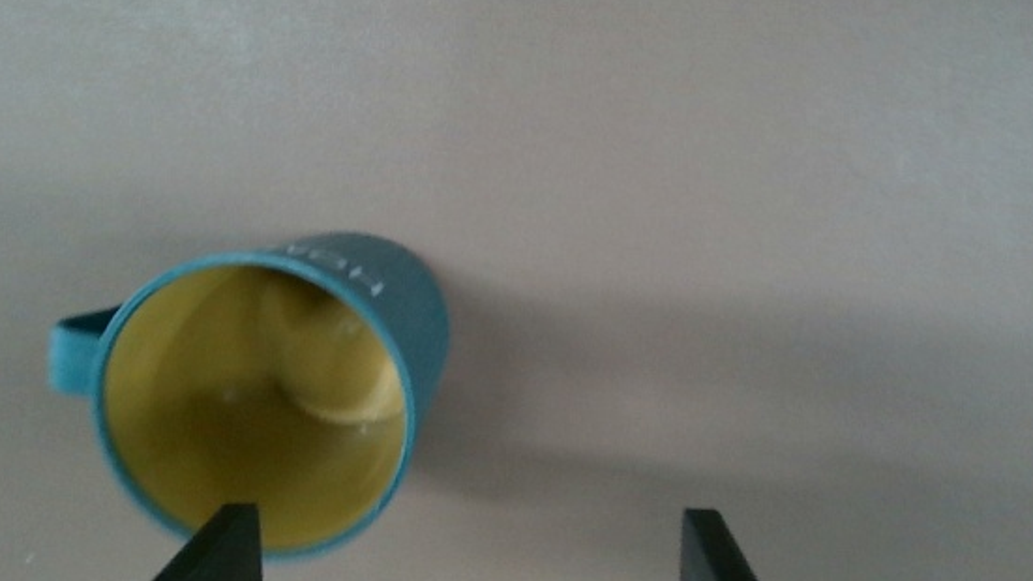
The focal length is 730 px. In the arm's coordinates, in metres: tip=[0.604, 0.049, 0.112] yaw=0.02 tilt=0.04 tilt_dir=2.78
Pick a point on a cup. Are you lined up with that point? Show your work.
Cup: pixel (269, 392)
Going straight down, the gripper lands at: (505, 383)
Error right in the picture: about -0.090 m
Error up in the picture: about -0.001 m
Picture right, in the arm's axes = (cos(yaw), sin(yaw)) = (cos(0.02), sin(0.02)) = (1.000, 0.020)
Picture up, in the arm's axes = (-sin(yaw), cos(yaw)) = (-0.020, 1.000)
Move = error right * picture right + error up * picture up = -0.090 * (1.000, 0.020) + (-0.001) * (-0.020, 1.000) = (-0.090, -0.003) m
Goal = tip + move = (0.604, 0.049) + (-0.090, -0.003) = (0.514, 0.046) m
Length of the move = sqrt((-0.090)^2 + (-0.003)^2) = 0.090 m
Lined up (within 0.02 m)? 0.090 >= 0.02, so no
